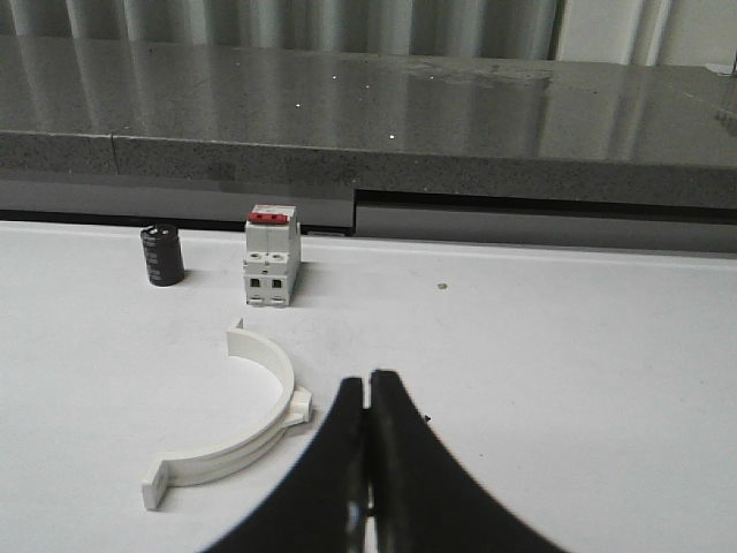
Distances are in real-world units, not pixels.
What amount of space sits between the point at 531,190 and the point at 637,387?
21.4cm

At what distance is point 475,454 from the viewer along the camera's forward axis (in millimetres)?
341

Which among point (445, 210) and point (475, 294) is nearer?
point (475, 294)

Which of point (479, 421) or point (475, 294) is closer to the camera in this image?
point (479, 421)

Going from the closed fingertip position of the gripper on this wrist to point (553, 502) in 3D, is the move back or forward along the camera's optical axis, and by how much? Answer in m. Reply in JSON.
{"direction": "forward", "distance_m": 0.196}

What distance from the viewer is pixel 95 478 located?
0.317m

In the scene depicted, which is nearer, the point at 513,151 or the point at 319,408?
the point at 319,408

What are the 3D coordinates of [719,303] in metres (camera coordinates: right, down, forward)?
(0.312, 0.036, 0.504)

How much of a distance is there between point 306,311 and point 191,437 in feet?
0.496

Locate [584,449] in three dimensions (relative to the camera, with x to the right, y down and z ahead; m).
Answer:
(0.134, 0.113, 0.347)

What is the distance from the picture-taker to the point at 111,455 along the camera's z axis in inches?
13.08

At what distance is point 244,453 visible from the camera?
322mm

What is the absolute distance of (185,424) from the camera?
35.6cm

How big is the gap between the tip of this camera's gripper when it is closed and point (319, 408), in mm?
265

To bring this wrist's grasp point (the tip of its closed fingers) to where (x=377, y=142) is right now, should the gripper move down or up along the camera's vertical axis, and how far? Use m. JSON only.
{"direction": "up", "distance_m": 0.151}

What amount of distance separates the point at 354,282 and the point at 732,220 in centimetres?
39.2

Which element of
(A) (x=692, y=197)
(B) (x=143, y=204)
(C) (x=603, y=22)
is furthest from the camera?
(C) (x=603, y=22)

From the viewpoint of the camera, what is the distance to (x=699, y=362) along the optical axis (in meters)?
0.429

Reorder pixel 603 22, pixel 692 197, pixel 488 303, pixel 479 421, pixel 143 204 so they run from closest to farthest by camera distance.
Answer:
pixel 479 421 → pixel 488 303 → pixel 692 197 → pixel 143 204 → pixel 603 22

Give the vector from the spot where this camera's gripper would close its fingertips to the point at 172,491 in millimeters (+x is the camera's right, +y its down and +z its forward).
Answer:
(-108, 93, 196)

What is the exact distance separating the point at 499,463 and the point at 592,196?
308 millimetres

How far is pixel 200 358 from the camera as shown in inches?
16.24

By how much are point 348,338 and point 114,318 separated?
0.616 ft

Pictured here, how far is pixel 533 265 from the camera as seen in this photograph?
553 mm

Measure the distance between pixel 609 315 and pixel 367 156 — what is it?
255 mm

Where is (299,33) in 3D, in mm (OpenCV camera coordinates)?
(-119, -423, 1053)

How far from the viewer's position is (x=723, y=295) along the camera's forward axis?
51.6 centimetres
